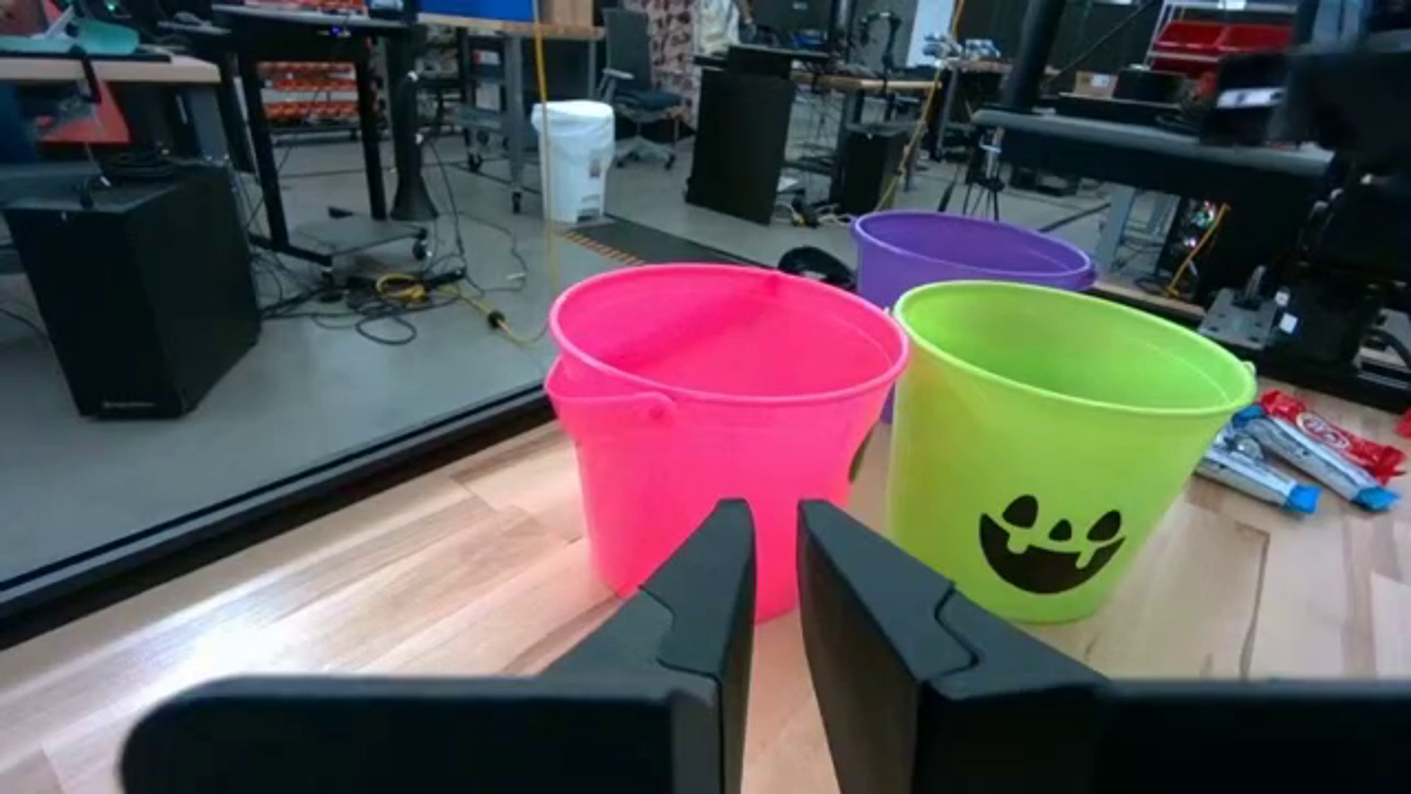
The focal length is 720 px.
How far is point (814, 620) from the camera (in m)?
0.09
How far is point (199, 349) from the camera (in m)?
2.03
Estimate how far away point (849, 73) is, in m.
4.54
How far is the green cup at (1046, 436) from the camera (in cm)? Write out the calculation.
Physical size: about 12.1 cm
Endpoints: (910, 337), (1158, 517)
Size in the image = sqrt((1158 - 910)^2 + (517 - 337)^2) = 306 px
Depth = focal length * physical size / size in the image = 720 * 12.1 / 306 = 28.5 cm
